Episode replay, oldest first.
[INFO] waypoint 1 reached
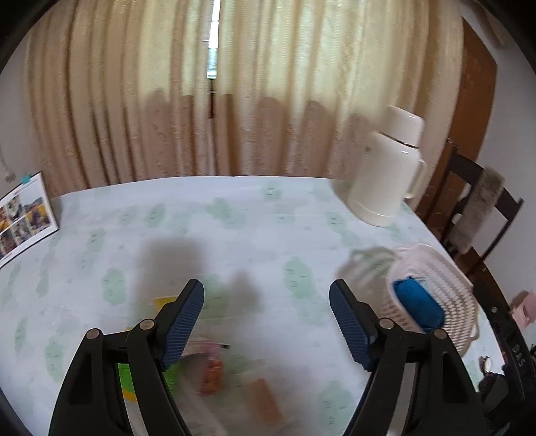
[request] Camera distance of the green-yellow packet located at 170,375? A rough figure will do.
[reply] From the lens, the green-yellow packet located at 170,375 is about 149mm away.
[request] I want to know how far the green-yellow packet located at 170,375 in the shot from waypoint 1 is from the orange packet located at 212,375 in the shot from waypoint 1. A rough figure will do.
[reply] distance from the green-yellow packet located at 170,375 in the shot from waypoint 1 to the orange packet located at 212,375 in the shot from waypoint 1 is roughly 43mm
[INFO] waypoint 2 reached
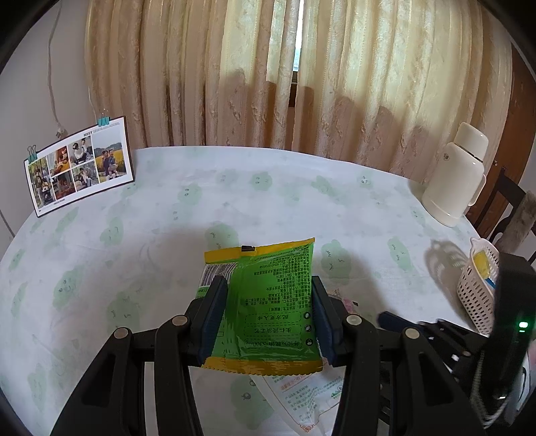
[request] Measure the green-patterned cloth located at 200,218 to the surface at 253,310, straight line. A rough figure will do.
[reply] The distance from the green-patterned cloth located at 200,218 to the surface at 253,310 is 217mm.
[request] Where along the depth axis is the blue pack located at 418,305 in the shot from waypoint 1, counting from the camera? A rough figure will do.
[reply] As far as I can tell, the blue pack located at 418,305 in the shot from waypoint 1 is 201mm from the camera.
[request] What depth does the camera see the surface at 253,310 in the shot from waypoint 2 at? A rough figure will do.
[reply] The range from the camera to the surface at 253,310 in the shot from waypoint 2 is 111mm.
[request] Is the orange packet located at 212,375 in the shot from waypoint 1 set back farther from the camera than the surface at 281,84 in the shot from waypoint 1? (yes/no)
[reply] no
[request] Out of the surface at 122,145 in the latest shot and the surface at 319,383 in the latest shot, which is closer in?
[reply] Of the surface at 122,145 in the latest shot and the surface at 319,383 in the latest shot, the camera is closer to the surface at 319,383 in the latest shot.
